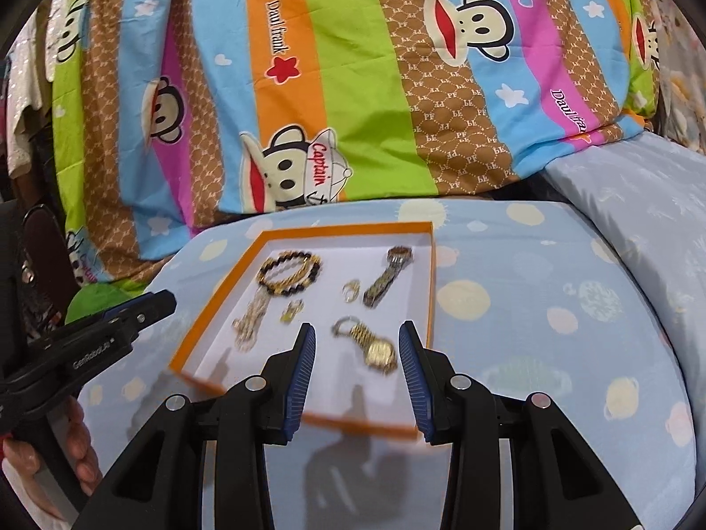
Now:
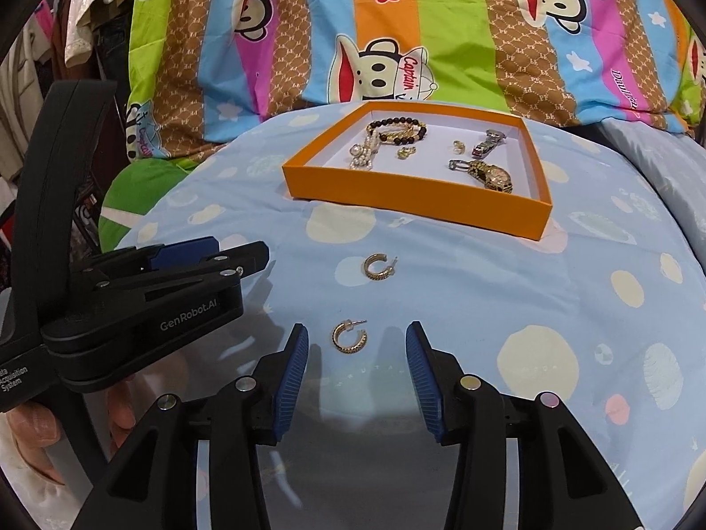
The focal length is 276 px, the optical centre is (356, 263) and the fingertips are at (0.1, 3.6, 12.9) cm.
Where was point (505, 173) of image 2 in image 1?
[388, 345]
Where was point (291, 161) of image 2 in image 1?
[175, 358]
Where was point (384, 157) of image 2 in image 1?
[271, 320]
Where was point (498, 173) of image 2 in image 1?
[379, 347]
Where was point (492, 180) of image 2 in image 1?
[371, 359]
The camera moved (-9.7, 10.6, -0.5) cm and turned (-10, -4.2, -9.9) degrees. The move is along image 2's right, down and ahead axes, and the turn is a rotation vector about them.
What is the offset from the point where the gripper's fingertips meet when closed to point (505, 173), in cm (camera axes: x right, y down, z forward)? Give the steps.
Same point in image 1: (388, 345)
Lens distortion: too large to triangulate
Depth by eye ≈ 20.3 cm
Right of the camera ≈ 12.7 cm
Down from the camera ≈ -7.8 cm
From the fingertips = (right, down, depth) - fingertips = (12.7, -7.8, 20.3) - (0.1, 3.6, 12.9) = (12.6, -11.4, 7.4) cm
Would closing now pinch that exact spot? no
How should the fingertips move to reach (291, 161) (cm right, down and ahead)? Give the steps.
Same point in image 1: (175, 358)
Lens distortion: too large to triangulate
Depth by eye ≈ 22.1 cm
Right of the camera ≈ -5.6 cm
Down from the camera ≈ -8.8 cm
From the fingertips = (right, down, depth) - fingertips = (-5.6, -8.8, 22.1) - (0.1, 3.6, 12.9) = (-5.7, -12.4, 9.2) cm
Would closing now pinch that exact spot? no
